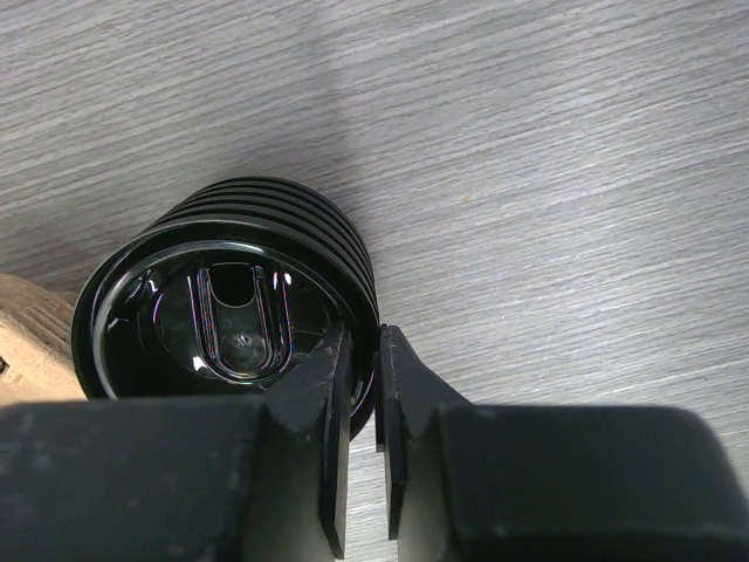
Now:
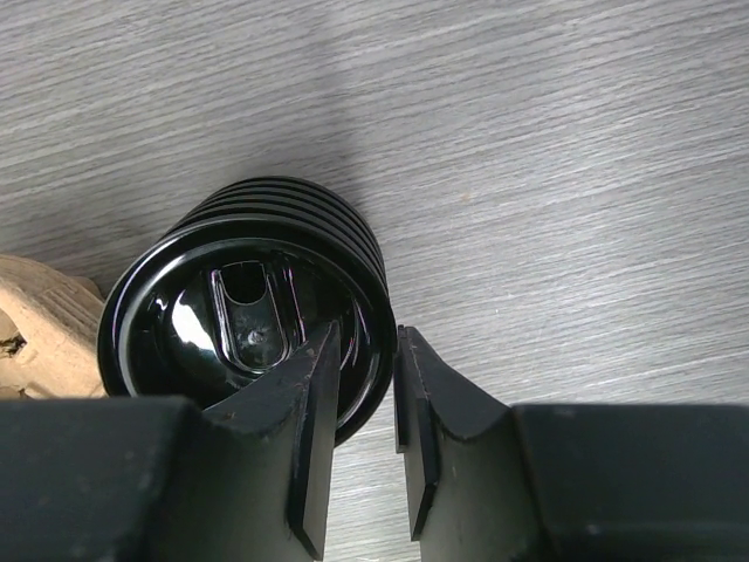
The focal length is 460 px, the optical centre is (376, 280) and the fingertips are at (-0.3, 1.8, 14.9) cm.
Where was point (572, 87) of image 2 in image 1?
[576, 79]
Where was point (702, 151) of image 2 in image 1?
[717, 143]
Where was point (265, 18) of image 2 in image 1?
[251, 17]
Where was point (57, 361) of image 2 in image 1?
[39, 381]
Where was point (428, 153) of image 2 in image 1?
[426, 154]
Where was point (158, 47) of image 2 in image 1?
[142, 52]
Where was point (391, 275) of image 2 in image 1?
[390, 283]
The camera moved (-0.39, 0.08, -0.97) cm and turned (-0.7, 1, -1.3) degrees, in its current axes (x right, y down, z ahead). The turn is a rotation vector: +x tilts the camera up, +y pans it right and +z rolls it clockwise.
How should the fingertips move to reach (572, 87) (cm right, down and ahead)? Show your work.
In image 1: (576, 79)
Lens distortion: small
With the camera's turn undone = (576, 79) rotated by (0.7, -1, 1.3) degrees = (572, 78)
Shift in y = 78 - 87 = -9 px, too small to triangulate
Estimated depth ~ 19.1 cm
Right of the camera ~ 8.3 cm
Down from the camera ~ -8.1 cm
From the fingertips = (right, down, depth) - fingertips = (8.3, -8.1, 19.1) - (-0.3, 1.8, 14.9) = (8.6, -9.9, 4.2) cm
If I closed now, would that point be between the fingertips? no
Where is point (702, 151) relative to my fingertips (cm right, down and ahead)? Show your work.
In image 1: (717, 143)
Lens distortion: small
With the camera's turn undone = (717, 143) rotated by (0.7, -1, 1.3) degrees = (709, 146)
Shift in x = 709 - 702 = 7 px, too small to triangulate
Estimated depth ~ 19.8 cm
Right of the camera ~ 14.3 cm
Down from the camera ~ -5.6 cm
From the fingertips = (right, down, depth) - fingertips = (14.3, -5.6, 19.8) - (-0.3, 1.8, 14.9) = (14.6, -7.4, 4.9) cm
If I closed now, would that point be between the fingertips? no
